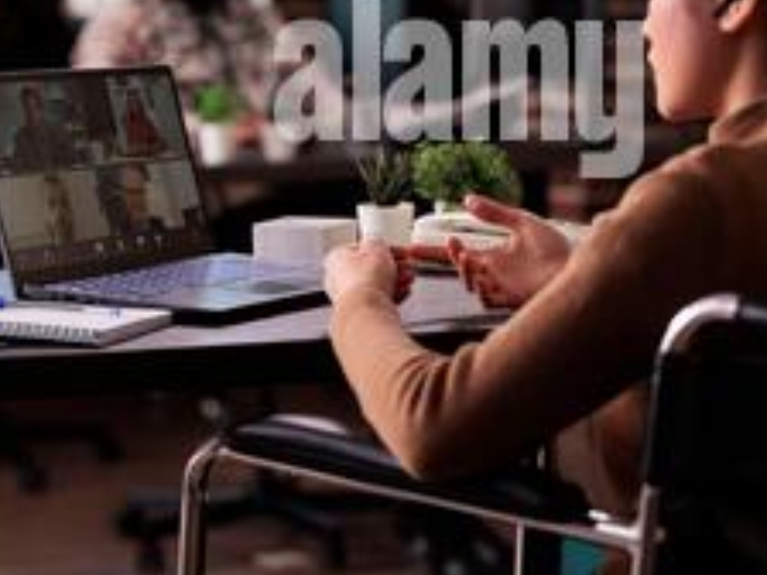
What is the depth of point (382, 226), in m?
2.69
